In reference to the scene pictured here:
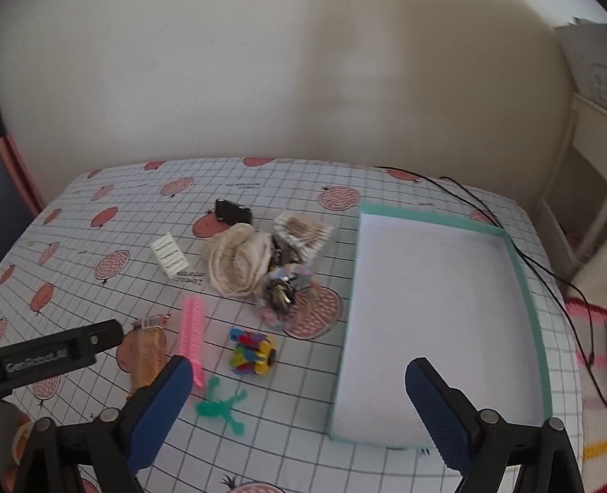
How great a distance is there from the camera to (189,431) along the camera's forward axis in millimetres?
191

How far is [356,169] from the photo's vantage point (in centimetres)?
48.9

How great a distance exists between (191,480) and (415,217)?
397 mm

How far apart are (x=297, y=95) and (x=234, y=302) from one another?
0.423 metres

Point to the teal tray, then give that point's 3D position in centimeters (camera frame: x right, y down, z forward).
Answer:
(527, 296), at (28.0, 5.1, 25.1)

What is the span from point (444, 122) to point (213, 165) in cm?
47.8

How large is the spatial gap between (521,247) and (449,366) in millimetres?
269

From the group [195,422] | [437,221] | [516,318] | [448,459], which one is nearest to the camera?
[448,459]

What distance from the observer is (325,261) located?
13.17 inches

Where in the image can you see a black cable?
(496,220)

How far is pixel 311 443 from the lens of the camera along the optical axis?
18.7cm

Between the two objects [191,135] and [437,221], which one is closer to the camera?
[437,221]

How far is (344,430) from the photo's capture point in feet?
0.634

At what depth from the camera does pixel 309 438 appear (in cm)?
19.0

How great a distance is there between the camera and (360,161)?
56.1 cm

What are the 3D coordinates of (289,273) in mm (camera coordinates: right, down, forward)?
(-15, 27, 278)

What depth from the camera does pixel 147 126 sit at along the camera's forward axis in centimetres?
59.0

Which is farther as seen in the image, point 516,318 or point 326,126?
point 326,126

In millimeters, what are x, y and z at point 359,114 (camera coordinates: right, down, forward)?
(110, -266, 491)
